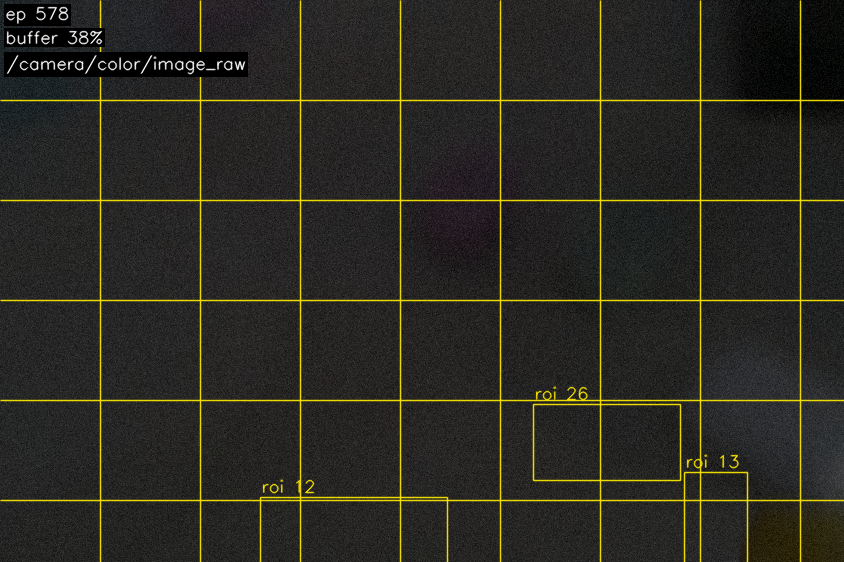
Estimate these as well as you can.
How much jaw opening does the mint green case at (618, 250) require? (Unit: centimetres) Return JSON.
{"value_cm": 4.2}

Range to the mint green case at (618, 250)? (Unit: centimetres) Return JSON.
{"value_cm": 30.9}

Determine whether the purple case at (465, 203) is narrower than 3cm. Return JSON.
{"value": false}

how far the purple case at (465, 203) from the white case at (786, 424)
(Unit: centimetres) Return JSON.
{"value_cm": 15.7}

